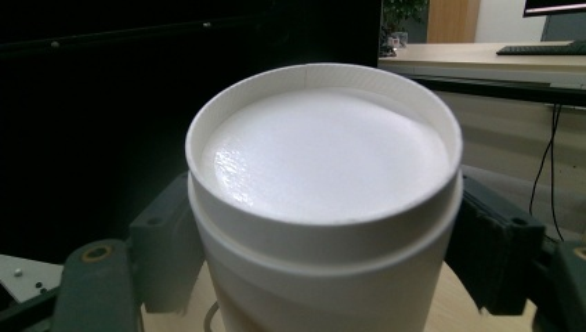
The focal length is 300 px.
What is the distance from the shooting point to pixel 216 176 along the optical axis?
0.073 metres

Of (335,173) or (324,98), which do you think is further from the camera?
(324,98)

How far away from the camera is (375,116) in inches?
3.34

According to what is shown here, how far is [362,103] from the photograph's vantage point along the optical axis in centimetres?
9.0

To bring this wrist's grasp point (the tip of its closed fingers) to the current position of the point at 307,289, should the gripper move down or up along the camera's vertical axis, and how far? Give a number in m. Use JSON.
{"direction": "down", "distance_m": 0.018}

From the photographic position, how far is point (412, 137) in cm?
7.8

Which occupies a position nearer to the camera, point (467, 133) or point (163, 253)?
point (163, 253)

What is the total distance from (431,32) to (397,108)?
176.32 inches

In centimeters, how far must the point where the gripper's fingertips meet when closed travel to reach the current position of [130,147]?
86.1

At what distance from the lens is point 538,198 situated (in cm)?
132.9

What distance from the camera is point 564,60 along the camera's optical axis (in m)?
1.155

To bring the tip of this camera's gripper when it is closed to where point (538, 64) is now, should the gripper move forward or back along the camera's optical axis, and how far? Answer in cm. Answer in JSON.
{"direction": "forward", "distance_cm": 103.6}

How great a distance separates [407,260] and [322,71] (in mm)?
63

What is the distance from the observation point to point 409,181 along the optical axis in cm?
6.8

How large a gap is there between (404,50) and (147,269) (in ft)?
6.672

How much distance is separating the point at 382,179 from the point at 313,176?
0.016m

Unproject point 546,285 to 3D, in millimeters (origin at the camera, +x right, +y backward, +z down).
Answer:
(55, -65, 26)

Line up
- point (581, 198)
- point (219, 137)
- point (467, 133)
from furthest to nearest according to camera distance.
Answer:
point (467, 133) → point (581, 198) → point (219, 137)

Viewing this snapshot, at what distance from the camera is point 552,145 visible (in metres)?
1.220

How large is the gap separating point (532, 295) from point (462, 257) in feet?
0.053

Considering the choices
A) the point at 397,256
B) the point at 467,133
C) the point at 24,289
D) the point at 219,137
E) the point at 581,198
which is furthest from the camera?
the point at 467,133

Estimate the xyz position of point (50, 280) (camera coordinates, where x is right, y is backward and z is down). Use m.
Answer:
(-0.217, -0.267, 0.103)

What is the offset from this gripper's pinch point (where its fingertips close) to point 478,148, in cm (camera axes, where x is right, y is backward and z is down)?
(90.4, -134.8, -8.9)

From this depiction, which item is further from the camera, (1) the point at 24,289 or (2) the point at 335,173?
(1) the point at 24,289

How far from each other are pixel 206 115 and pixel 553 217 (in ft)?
5.599

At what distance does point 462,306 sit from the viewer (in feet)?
1.295

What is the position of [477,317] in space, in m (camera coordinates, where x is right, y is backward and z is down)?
(0.236, -0.380, 0.194)
